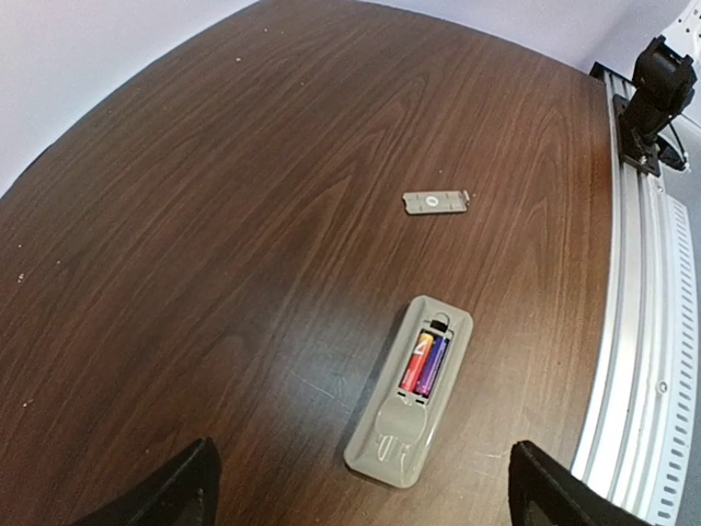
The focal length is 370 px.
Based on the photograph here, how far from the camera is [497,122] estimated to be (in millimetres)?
407

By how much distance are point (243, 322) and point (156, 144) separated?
10.35 inches

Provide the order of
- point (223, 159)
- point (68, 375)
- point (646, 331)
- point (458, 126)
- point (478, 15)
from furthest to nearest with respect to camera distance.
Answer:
1. point (478, 15)
2. point (458, 126)
3. point (223, 159)
4. point (646, 331)
5. point (68, 375)

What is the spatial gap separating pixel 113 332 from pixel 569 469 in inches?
14.69

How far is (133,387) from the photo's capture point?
23.6 centimetres

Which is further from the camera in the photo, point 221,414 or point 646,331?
point 646,331

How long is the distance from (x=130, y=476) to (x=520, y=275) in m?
0.348

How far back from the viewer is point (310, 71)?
44.7 cm

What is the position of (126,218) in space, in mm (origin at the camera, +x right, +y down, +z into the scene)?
(-233, -54, 314)

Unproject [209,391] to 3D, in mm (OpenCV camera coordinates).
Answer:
(-108, 85, 240)

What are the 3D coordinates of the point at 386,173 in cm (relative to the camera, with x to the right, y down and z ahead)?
(2.5, -9.7, 35.0)

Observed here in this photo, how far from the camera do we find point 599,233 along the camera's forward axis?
1.072 feet

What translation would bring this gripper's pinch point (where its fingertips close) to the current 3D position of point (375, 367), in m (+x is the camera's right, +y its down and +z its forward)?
(0.009, 0.014, 0.162)

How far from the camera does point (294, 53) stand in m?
0.477

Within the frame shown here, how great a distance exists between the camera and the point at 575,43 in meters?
0.534

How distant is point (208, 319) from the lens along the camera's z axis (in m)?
0.268

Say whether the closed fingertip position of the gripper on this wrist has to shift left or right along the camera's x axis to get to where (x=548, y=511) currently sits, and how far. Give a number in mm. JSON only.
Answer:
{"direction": "right", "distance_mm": 43}

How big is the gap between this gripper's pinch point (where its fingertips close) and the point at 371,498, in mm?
149

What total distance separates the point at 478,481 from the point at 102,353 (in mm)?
302

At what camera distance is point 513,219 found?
12.92 inches

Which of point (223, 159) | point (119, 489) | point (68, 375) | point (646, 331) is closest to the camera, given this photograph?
point (119, 489)

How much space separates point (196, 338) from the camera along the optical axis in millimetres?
260

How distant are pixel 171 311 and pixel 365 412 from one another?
172mm

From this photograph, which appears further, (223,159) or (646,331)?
(223,159)

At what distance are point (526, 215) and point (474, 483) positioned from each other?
0.245m

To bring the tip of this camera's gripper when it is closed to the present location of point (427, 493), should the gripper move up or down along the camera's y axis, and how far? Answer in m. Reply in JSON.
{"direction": "down", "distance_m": 0.092}

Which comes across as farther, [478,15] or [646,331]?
[478,15]
